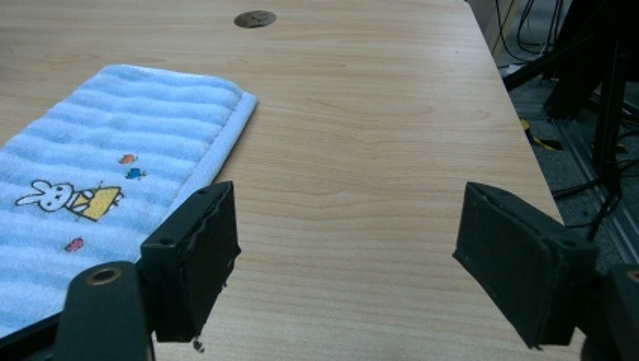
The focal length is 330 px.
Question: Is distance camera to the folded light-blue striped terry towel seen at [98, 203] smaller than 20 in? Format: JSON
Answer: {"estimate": true}

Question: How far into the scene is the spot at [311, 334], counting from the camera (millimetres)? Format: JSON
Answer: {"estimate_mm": 147}

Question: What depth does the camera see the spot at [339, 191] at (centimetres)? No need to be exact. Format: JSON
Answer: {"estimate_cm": 20}

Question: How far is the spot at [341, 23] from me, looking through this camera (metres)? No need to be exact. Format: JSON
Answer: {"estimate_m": 0.36}

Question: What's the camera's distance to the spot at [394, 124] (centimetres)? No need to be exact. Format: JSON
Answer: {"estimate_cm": 24}

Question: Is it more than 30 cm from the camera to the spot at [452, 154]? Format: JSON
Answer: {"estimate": false}

